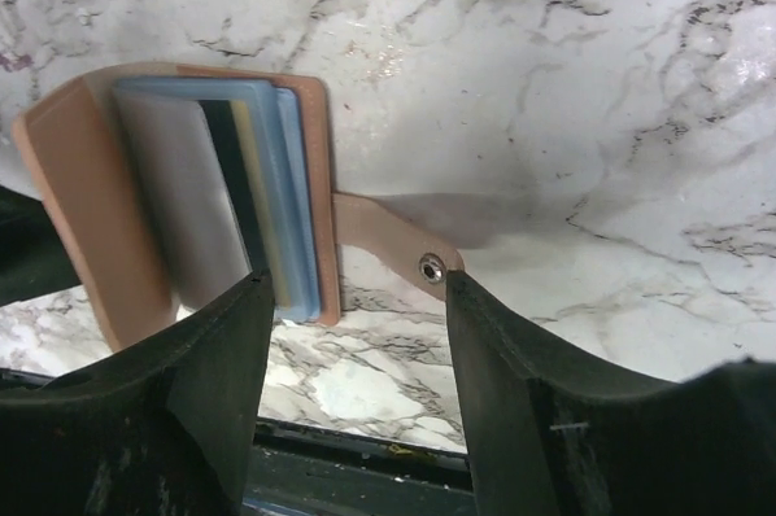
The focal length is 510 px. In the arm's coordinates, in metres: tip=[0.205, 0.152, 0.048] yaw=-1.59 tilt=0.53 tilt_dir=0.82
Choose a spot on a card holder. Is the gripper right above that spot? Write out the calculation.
Card holder: pixel (69, 138)
Spot straight below the gripper: (402, 224)
Gap right in the image ≈ -0.094 m
Gap up in the image ≈ 0.035 m
Image right, in the arm's axes = (cos(yaw), sin(yaw)) = (cos(-1.59), sin(-1.59)) = (-0.019, -1.000)
Image up, in the arm's axes = (-sin(yaw), cos(yaw)) = (1.000, -0.019)
Move = gap right * image right + gap up * image up = -0.094 * (-0.019, -1.000) + 0.035 * (1.000, -0.019) = (0.037, 0.093) m
Target = tip + move = (0.205, 0.152) + (0.037, 0.093) = (0.242, 0.245) m
Length of the move = sqrt(0.037^2 + 0.093^2) = 0.100 m
Lined up (within 0.02 m)? 0.100 >= 0.02, so no
